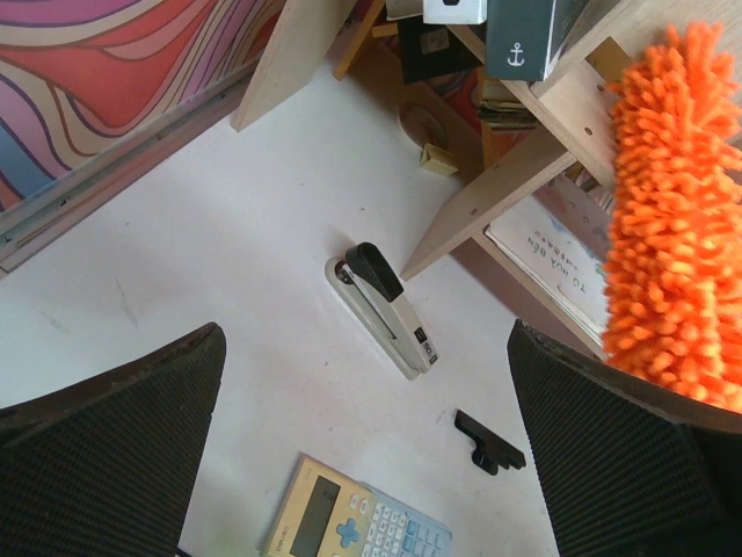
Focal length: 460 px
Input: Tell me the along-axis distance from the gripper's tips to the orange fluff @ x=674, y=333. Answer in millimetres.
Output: 63 mm
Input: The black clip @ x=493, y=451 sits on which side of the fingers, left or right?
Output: right
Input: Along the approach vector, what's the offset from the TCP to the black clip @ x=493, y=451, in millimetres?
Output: 84 mm
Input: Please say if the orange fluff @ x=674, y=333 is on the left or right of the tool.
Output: right
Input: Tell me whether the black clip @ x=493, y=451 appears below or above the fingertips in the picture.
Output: below
